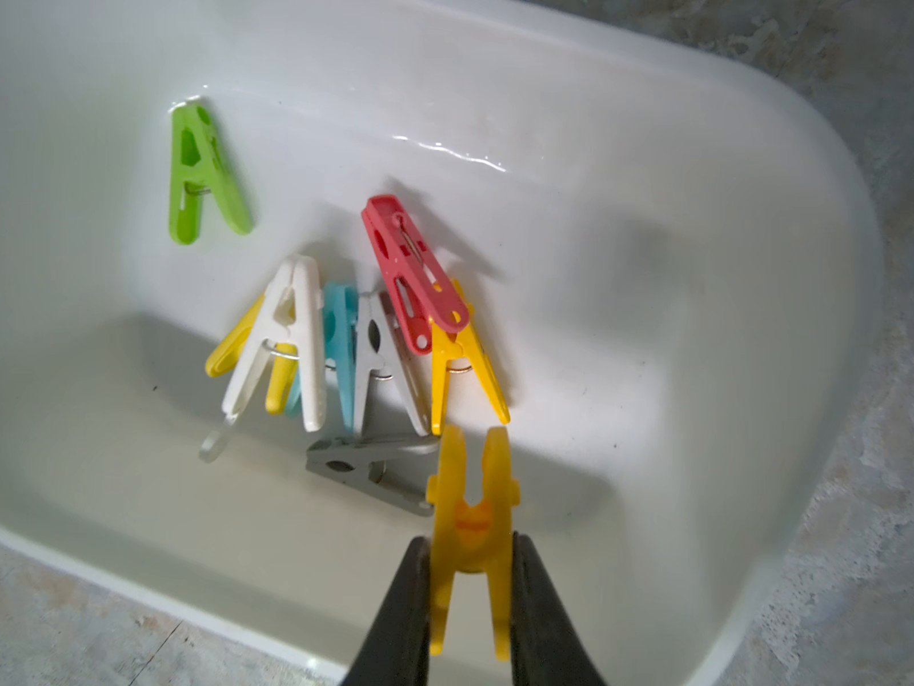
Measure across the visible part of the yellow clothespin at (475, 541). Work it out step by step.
True size: about 1.6 cm
Edge pixels: (432, 539), (512, 544)
Apparent size = sqrt((512 - 432)^2 + (544 - 539)^2) = 80 px
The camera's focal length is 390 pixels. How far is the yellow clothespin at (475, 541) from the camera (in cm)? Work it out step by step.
Distance = focal length * true size / apparent size = 390 * 1.6 / 80 = 7.8 cm
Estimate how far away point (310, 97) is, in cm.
14.5
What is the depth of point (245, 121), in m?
0.148
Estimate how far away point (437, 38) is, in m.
0.113
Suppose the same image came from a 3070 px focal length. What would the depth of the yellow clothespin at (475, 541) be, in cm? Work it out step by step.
Distance = focal length * true size / apparent size = 3070 * 1.6 / 80 = 61.4 cm
